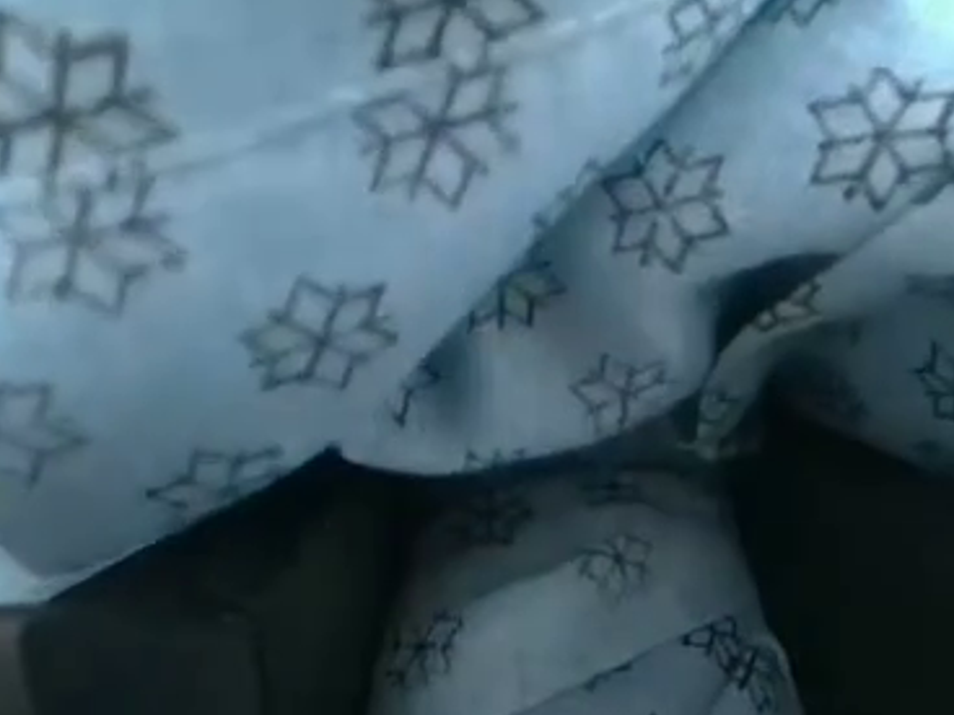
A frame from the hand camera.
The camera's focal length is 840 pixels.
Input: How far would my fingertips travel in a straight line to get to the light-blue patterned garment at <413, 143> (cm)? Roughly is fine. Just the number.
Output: 6
